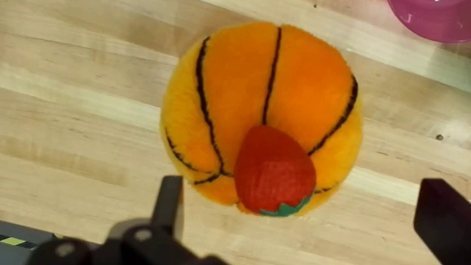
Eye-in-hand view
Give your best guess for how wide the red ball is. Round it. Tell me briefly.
Close to 4 cm.
